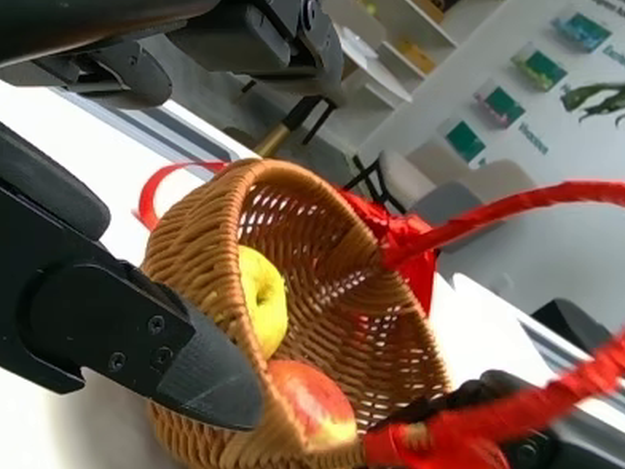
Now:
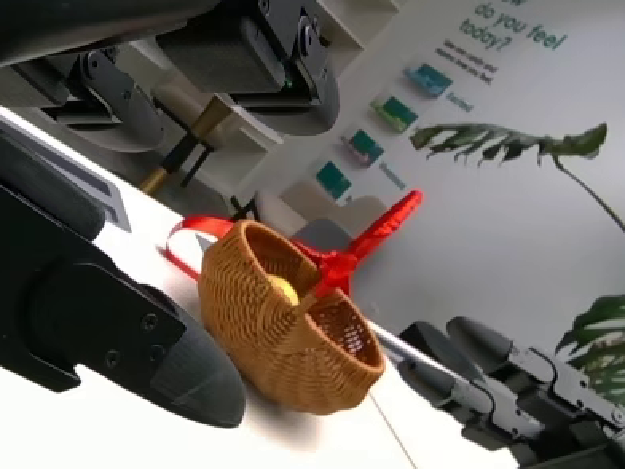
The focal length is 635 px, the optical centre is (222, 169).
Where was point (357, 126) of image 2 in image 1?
[495, 83]
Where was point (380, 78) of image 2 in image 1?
[522, 31]
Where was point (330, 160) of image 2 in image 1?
[463, 120]
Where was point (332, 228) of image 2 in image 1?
[462, 193]
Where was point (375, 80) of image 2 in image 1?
[516, 33]
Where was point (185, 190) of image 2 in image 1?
[307, 148]
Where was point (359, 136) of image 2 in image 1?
[497, 94]
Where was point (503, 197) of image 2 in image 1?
out of view
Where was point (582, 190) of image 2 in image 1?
out of view
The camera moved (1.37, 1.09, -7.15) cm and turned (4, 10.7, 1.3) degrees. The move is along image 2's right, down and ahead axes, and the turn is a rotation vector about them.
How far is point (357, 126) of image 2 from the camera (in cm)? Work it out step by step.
Match in image 1: (495, 83)
Lens distortion: small
Without the rotation = (495, 83) rotated by (-4, -10.7, -1.3) degrees = (361, 127)
Parallax in x = 361 - 357 = 4 px, too small to triangulate
Estimated depth: about 375.6 cm
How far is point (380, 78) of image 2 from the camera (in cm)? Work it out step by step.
Match in image 1: (522, 31)
Lens distortion: small
Without the rotation = (522, 31) rotated by (-4, -10.7, -1.3) degrees = (382, 79)
Parallax in x = 382 - 380 = 2 px, too small to triangulate
Estimated depth: about 380.4 cm
